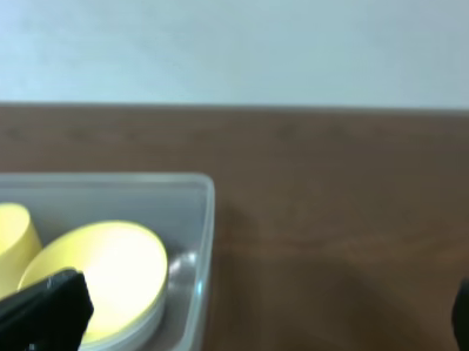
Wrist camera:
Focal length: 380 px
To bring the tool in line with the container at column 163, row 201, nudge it left.
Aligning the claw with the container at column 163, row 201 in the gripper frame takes 103 mm to the left and 117 mm down.
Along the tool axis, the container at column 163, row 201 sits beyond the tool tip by 257 mm.
